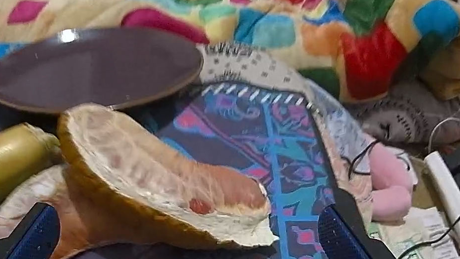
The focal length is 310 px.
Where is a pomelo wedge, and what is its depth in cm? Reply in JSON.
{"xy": [168, 197], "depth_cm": 12.3}
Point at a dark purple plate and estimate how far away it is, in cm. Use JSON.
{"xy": [110, 66], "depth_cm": 27.7}
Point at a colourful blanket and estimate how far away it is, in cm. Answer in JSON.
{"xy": [353, 31], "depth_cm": 56.3}
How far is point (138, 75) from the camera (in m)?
0.261
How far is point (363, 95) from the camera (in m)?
0.494
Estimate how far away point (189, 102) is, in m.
0.235
